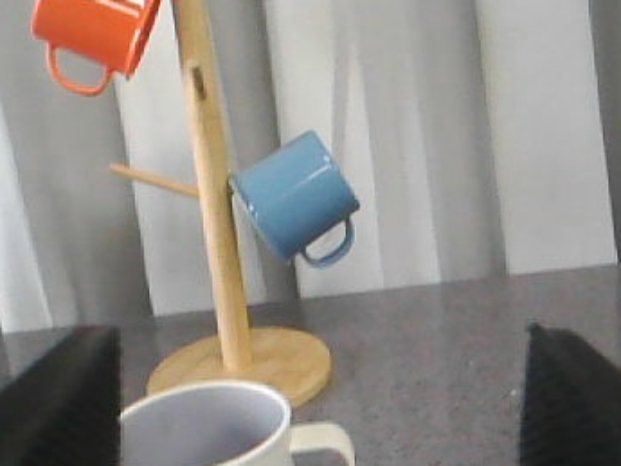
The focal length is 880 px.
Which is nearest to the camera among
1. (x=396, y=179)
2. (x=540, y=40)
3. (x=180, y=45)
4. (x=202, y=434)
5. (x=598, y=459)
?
(x=598, y=459)

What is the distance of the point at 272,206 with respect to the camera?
1.941 feet

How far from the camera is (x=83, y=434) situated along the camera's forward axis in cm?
8.7

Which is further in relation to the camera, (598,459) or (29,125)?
(29,125)

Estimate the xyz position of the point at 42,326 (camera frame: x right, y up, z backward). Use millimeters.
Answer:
(-244, -84, -818)

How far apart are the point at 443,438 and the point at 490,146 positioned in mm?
311

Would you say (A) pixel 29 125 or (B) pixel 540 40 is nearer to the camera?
(B) pixel 540 40

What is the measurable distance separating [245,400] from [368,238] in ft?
1.232

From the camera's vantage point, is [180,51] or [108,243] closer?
[180,51]

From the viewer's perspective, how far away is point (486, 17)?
0.719 m

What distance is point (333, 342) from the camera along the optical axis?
0.696 metres

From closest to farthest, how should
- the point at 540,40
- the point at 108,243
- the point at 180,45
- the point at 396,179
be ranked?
1. the point at 180,45
2. the point at 540,40
3. the point at 396,179
4. the point at 108,243

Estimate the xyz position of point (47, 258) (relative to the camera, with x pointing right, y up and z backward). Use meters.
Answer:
(-0.236, -0.022, -0.803)

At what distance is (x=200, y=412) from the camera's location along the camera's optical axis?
42.6 centimetres

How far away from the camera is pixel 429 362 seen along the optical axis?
2.099 feet

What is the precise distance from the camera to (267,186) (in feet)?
1.953

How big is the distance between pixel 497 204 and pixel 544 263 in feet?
0.216

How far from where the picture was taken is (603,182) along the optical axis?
74.9 cm

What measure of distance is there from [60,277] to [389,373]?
34.1 cm

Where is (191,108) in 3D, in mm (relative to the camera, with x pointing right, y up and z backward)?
(-80, 83, -591)

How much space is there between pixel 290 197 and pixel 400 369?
15.0 centimetres

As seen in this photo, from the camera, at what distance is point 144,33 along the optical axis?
0.576 m

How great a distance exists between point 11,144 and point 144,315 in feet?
0.645
